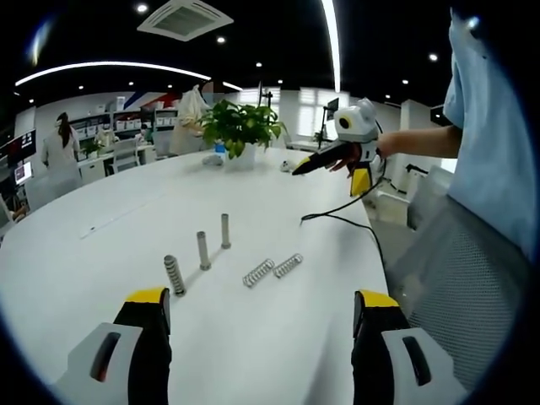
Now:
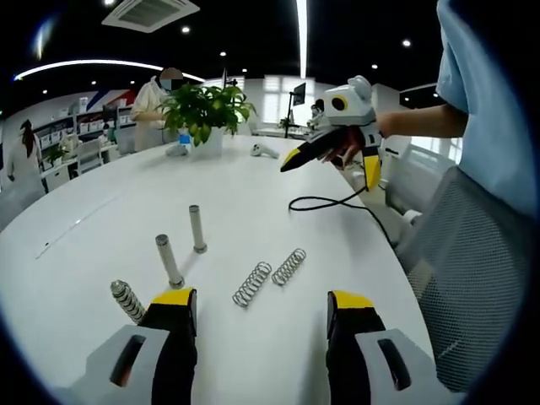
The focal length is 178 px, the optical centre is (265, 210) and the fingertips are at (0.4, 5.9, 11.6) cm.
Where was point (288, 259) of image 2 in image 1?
[289, 259]
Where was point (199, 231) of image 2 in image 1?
[226, 234]
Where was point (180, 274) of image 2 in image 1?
[209, 261]
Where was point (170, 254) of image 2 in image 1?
[204, 245]
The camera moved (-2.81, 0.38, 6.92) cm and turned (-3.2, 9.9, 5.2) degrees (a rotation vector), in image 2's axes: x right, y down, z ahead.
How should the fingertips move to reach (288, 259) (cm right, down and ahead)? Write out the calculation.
Match in image 1: (289, 259)
Lens distortion: small
Corrected for the turn = (289, 259) rotated by (3.2, -9.9, -5.2) degrees = (262, 247)
Shift in x = 262 - 288 = -26 px
Pixels from centre = 262 - 265 = -3 px
Depth = (focal length · move right - pixels from centre · move ahead) / shift = (178 · (-2.81) - (-3) · 6.92) / (-26) = (-500.18 - (-20.76)) / (-26) = -479.42 / (-26) = 18.4 cm
Right of the camera ≈ 2.5 cm
Down from the camera ≈ 5.2 cm
From the fingertips = (right, down, depth) - fingertips = (2.5, 5.2, 18.4) - (0.4, 5.9, 11.6) = (2.1, -0.7, 6.8) cm
Between the fingers? no
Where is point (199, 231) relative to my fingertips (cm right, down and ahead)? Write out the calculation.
Match in image 1: (226, 234)
Lens distortion: small
Corrected for the turn = (226, 234) rotated by (3.2, -9.9, -5.2) degrees = (195, 230)
Shift in x = 195 - 199 = -4 px, too small to triangulate
Depth by eye ≈ 18.9 cm
Right of the camera ≈ -7.3 cm
Down from the camera ≈ 2.4 cm
From the fingertips = (right, down, depth) - fingertips = (-7.3, 2.4, 18.9) - (0.4, 5.9, 11.6) = (-7.7, -3.5, 7.3) cm
Between the fingers? no
